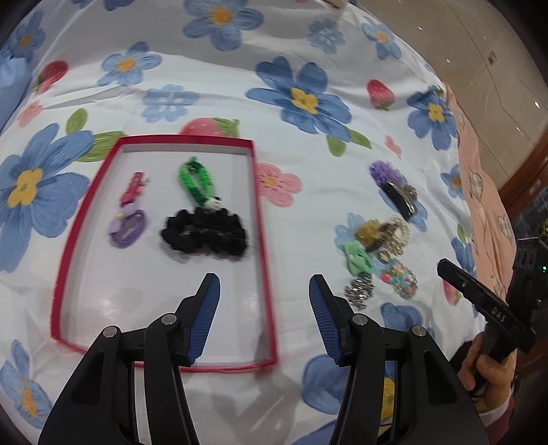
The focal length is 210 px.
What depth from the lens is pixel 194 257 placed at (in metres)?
0.21

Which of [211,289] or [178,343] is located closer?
[178,343]

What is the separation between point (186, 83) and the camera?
0.34 meters

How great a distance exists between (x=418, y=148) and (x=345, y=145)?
0.38 meters

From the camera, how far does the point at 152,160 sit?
26.4cm

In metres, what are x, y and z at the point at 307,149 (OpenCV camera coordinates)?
(0.077, -0.136, 0.356)

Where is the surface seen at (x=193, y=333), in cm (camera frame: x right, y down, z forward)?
(-2.8, 4.3, 7.2)

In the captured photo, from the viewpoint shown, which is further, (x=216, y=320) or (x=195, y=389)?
(x=216, y=320)

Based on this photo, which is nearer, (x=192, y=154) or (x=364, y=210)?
(x=192, y=154)

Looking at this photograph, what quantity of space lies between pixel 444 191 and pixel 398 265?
0.46m

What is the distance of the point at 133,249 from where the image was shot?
0.636 feet

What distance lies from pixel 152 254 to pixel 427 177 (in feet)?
2.51

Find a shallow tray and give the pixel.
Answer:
(264, 239)

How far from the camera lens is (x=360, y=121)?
50.2 centimetres

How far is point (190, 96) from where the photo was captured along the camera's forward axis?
335 mm

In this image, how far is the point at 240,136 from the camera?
32.1cm

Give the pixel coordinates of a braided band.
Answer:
(195,181)

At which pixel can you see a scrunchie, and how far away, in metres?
(206, 234), 0.204 metres

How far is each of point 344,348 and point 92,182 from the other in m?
0.29

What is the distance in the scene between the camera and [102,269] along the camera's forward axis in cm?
17.0

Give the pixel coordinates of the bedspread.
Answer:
[308, 178]
